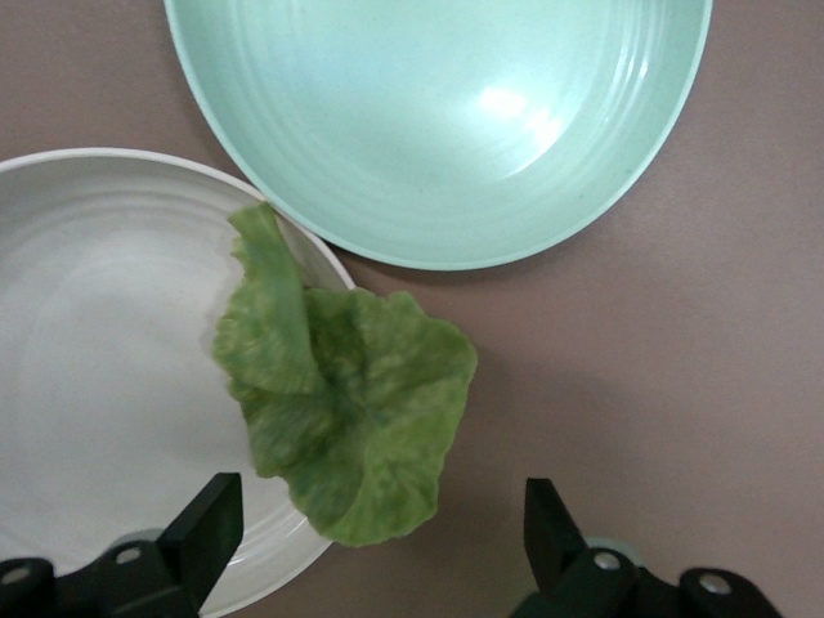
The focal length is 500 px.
[request] what's the in-plane offset to the beige plate at (104, 388) from the tool tip's line
Answer in cm. Roughly is fine. Number only. Use signs: + is right and down.
[reply] (-12, -3)
[request] Depth reading at the lettuce at (349, 412), in cm? Roughly is fine. Number only.
[reply] 21
[request] Does the TCP fall short of the beige plate at (104, 388) after 10 centimeters along its heading? Reply YES or NO.
[reply] NO
[request] In the photo, does the lettuce at (349, 412) appear to the left of the hand? Reply YES or NO.
[reply] YES
